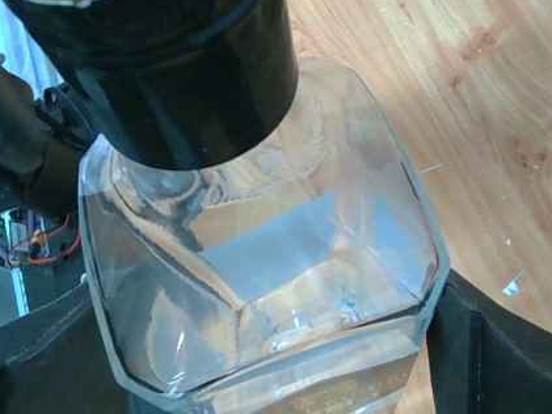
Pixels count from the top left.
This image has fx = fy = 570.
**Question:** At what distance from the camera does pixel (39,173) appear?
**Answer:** 42.2cm.

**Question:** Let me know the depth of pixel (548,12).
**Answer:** 36.6cm.

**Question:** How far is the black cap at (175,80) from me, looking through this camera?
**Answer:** 7.5cm.

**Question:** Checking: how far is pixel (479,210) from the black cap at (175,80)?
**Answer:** 31.5cm.

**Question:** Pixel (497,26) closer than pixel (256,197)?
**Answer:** Nope.

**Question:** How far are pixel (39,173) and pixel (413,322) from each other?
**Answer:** 37.4cm.

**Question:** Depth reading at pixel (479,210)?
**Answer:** 35.5cm.

